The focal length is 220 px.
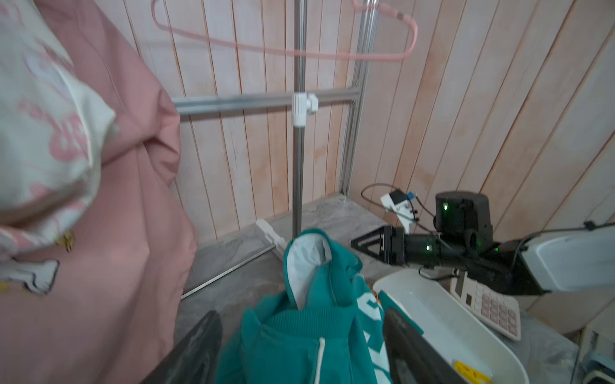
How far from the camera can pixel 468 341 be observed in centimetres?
42.9

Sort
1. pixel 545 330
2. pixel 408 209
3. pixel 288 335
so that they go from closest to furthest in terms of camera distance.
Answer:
pixel 288 335 → pixel 408 209 → pixel 545 330

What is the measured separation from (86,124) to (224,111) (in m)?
0.465

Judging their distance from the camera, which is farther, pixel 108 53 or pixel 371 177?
pixel 371 177

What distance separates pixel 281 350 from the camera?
0.217m

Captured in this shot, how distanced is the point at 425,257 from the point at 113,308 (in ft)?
1.456

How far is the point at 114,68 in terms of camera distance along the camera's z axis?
0.281m

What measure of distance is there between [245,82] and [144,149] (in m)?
0.332

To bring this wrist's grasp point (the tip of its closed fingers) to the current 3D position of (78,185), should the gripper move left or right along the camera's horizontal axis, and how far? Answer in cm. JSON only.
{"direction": "left", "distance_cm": 15.6}

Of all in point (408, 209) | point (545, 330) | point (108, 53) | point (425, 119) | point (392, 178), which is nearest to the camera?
point (108, 53)

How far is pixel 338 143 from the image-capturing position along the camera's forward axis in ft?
2.802

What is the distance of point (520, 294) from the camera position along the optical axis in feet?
0.994

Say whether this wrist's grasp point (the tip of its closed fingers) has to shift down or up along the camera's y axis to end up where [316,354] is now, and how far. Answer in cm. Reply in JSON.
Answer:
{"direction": "down", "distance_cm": 9.4}

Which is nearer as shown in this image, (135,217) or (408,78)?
(135,217)

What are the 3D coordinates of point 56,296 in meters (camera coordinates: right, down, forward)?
(-0.211, 0.081, 0.185)

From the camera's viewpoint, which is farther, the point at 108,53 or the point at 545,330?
the point at 545,330

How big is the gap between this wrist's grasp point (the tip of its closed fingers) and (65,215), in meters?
0.193

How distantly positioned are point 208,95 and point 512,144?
735 mm

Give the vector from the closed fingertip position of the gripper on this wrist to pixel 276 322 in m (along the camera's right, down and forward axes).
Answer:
(-0.028, 0.081, 0.146)

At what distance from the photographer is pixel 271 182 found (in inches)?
28.82

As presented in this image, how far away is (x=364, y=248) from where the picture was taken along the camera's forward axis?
1.404 feet

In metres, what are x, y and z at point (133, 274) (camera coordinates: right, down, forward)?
(-0.200, 0.086, 0.255)

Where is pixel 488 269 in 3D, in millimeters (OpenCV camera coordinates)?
(286, 105, 329)

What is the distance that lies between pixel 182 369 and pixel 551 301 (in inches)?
31.19

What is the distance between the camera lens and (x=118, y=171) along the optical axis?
0.286 metres

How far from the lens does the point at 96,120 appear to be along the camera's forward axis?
0.151m

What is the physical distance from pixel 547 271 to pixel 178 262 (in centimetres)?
55.0
